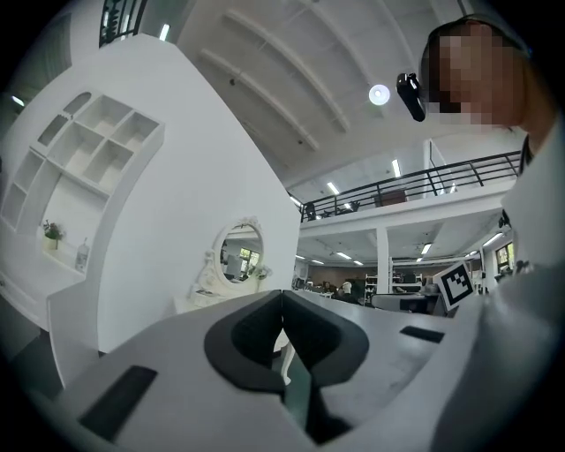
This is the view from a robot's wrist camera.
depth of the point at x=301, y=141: 473cm
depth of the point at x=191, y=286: 92cm
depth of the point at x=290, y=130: 453cm
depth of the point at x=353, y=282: 649cm
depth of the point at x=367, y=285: 606cm
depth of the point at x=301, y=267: 682cm
